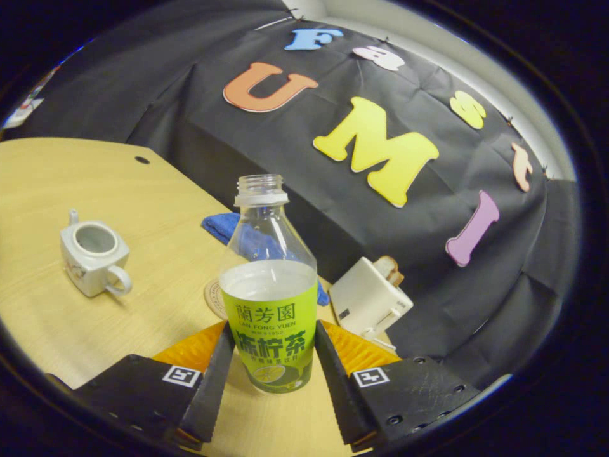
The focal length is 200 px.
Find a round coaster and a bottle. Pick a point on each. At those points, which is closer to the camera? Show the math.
Round coaster: pixel (212, 292), depth ≈ 26.8 cm
Bottle: pixel (268, 277), depth ≈ 10.5 cm
Depths: 10.5 < 26.8
Answer: bottle
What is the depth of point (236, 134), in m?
0.624
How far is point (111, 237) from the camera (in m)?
0.148
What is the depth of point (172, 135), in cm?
67.5
